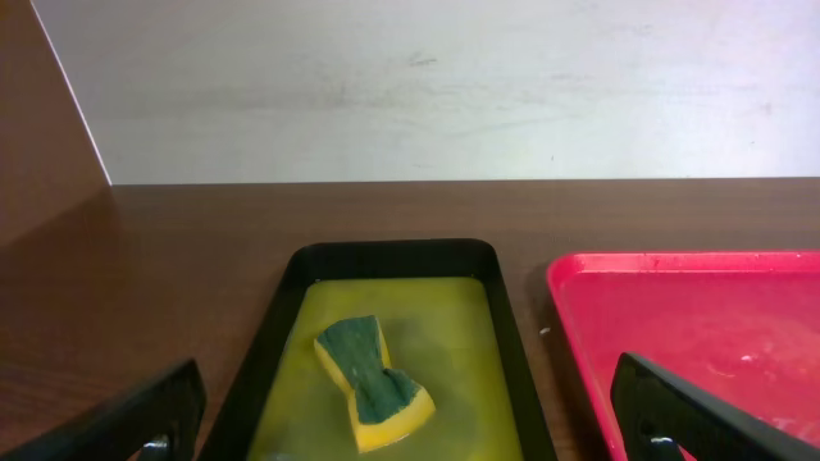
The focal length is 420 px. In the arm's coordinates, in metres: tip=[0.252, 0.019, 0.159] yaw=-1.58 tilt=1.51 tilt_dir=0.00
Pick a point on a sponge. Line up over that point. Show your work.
Sponge: pixel (391, 407)
Spot straight below the gripper: below the picture
Gap right in the picture ≈ -0.018 m
Gap up in the picture ≈ 0.101 m
Picture right, in the arm's axes = (cos(yaw), sin(yaw)) = (cos(-1.58), sin(-1.58)) = (-0.009, -1.000)
Picture up, in the arm's axes = (-sin(yaw), cos(yaw)) = (1.000, -0.009)
Move = gap right · picture right + gap up · picture up = -0.018 · (-0.009, -1.000) + 0.101 · (1.000, -0.009) = (0.101, 0.017) m
New position = tip + move = (0.252, 0.019) + (0.101, 0.017) = (0.353, 0.036) m
Distance to move = √(0.101² + 0.017²) = 0.102 m
Lined up to begin with (within 0.02 m)? 0.102 ≥ 0.02, so no
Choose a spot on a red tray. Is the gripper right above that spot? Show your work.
Red tray: pixel (713, 313)
Spot straight below the gripper: below the picture
Gap right in the picture ≈ 0.248 m
Gap up in the picture ≈ 0.206 m
Picture right, in the arm's axes = (cos(yaw), sin(yaw)) = (cos(-1.58), sin(-1.58)) = (-0.009, -1.000)
Picture up, in the arm's axes = (-sin(yaw), cos(yaw)) = (1.000, -0.009)
Move = gap right · picture right + gap up · picture up = 0.248 · (-0.009, -1.000) + 0.206 · (1.000, -0.009) = (0.204, -0.250) m
New position = tip + move = (0.252, 0.019) + (0.204, -0.250) = (0.456, -0.231) m
Distance to move = √(0.204² + (-0.250)²) = 0.323 m
Lined up (within 0.02 m)? 0.323 ≥ 0.02, so no
